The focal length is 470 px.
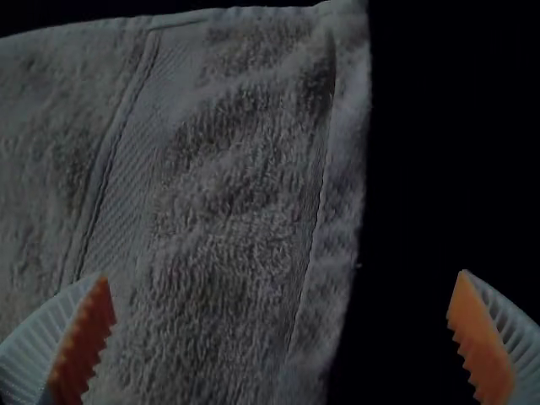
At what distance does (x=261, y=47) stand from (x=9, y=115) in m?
0.140

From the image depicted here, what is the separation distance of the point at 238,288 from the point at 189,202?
0.124ft

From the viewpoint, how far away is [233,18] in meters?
0.196

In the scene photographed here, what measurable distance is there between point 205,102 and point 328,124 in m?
0.051

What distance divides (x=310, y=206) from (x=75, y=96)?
129 millimetres

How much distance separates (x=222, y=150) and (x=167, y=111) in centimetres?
3.5

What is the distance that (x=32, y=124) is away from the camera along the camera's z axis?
0.656 ft

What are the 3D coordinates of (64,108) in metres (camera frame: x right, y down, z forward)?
(-0.103, -0.051, 0.200)

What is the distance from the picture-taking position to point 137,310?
0.527ft

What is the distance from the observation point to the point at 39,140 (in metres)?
0.196

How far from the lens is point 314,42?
0.182m

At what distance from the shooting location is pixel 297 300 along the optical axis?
156mm

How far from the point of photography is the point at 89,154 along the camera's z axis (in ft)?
0.618

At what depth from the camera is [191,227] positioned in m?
0.168

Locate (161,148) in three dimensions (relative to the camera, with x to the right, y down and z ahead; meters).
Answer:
(-0.047, -0.026, 0.184)

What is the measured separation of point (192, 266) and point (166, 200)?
30 millimetres

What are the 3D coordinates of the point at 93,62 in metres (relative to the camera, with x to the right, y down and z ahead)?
(-0.092, -0.076, 0.207)

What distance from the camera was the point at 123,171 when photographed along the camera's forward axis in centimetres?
18.5
